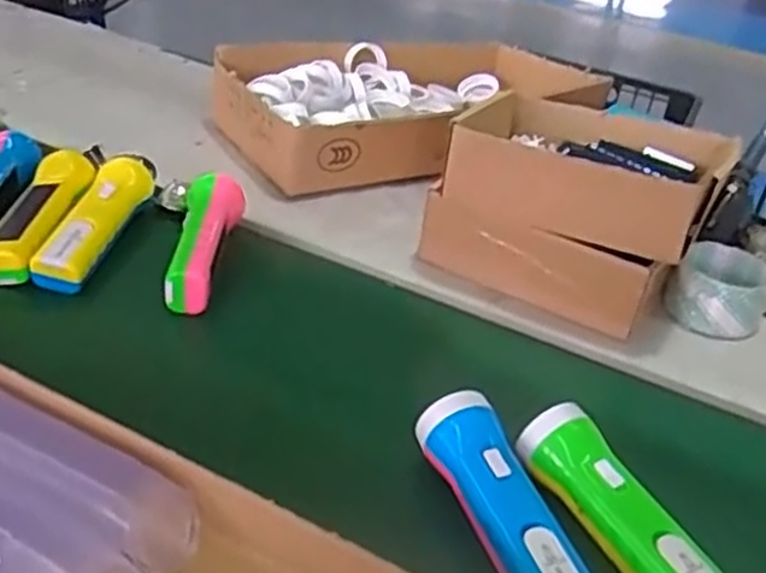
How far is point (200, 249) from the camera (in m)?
0.70
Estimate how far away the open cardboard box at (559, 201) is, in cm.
74.2
